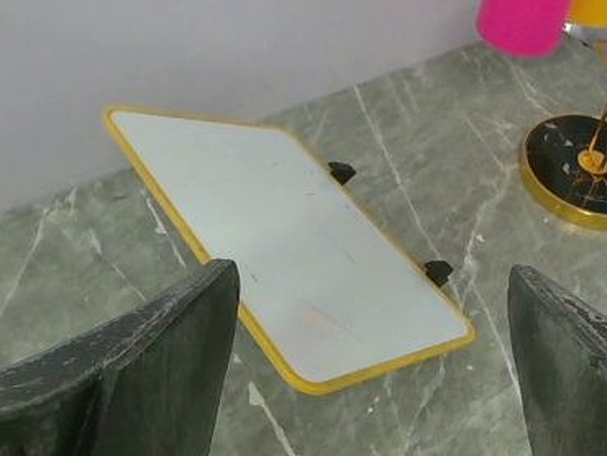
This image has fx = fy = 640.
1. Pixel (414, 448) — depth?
Approximately 494mm.
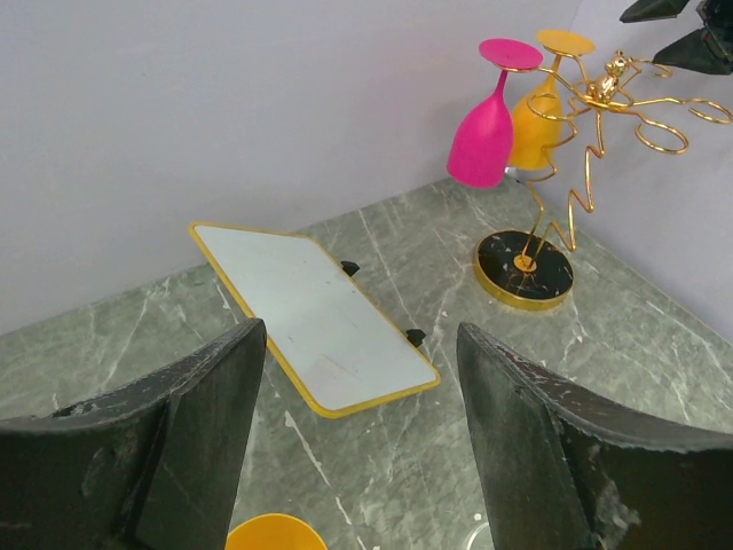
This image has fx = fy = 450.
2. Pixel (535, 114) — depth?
Approximately 602mm.
